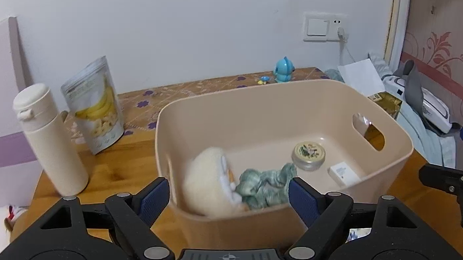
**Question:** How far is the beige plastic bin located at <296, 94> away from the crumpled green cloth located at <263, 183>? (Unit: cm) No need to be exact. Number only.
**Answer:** 15

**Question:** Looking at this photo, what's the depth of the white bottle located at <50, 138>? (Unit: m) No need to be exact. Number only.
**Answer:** 0.28

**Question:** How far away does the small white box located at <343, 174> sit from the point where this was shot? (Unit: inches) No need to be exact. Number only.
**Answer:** 14

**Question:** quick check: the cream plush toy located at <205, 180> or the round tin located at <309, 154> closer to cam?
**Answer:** cream plush toy

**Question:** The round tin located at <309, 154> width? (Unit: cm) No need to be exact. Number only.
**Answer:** 5

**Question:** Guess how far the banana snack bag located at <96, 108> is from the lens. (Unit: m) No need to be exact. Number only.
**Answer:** 0.41

